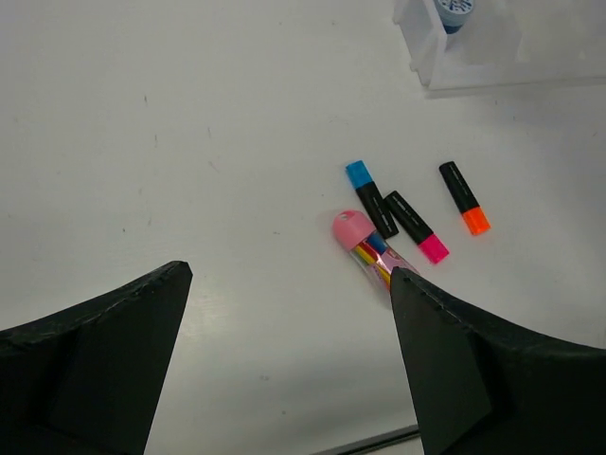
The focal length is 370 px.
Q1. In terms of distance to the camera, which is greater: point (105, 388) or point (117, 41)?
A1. point (117, 41)

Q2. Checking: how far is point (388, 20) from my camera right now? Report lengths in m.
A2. 0.576 m

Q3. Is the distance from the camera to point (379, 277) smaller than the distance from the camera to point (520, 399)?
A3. no

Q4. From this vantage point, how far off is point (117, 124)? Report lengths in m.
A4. 0.440 m

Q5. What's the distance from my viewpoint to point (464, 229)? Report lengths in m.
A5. 0.494 m

